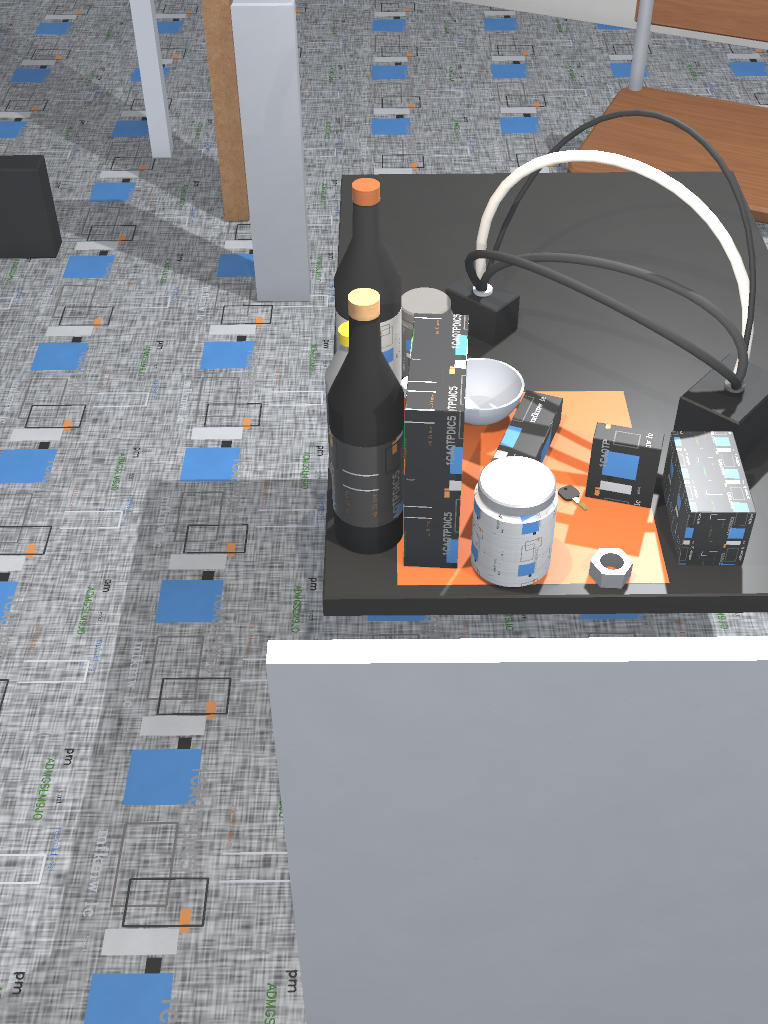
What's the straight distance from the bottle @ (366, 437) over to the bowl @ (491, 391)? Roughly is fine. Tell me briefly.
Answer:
I'd say 0.3 m.
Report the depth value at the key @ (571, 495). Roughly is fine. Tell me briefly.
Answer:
The camera is 1.4 m from the key @ (571, 495).
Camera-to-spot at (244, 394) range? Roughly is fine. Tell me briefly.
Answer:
About 2.6 m.
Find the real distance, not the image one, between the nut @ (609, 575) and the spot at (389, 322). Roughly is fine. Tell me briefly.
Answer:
About 0.4 m, straight-line.
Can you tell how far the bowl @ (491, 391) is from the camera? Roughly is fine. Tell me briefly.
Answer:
The depth is 1.5 m.
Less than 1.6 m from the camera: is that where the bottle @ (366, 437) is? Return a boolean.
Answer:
True
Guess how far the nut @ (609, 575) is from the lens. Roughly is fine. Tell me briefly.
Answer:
I'd estimate 1.3 m.
